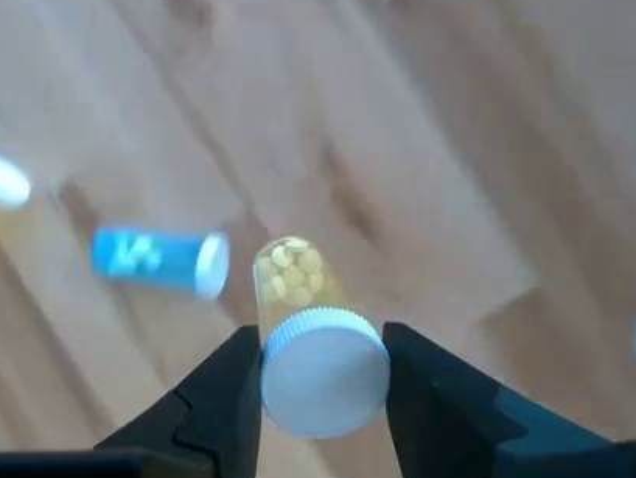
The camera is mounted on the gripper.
To keep the blue bottle at (159, 259) from colliding with the yellow bottle at (291, 274), which sideways direction in the image should it not be moved, left or right?
Answer: Right.
If I tell someone to run a cable straight from the camera to one object, which needs less cable, the yellow bottle at (291, 274) or the blue bottle at (159, 259)?
Answer: The yellow bottle.
Assuming identical actual sizes, which would cover fewer pixels: the yellow bottle at (291, 274) or the blue bottle at (159, 259)?
Answer: The blue bottle.
Going by the picture, should the blue bottle at (159, 259) be shifted right or left to make it less off-centre?
Answer: Right.
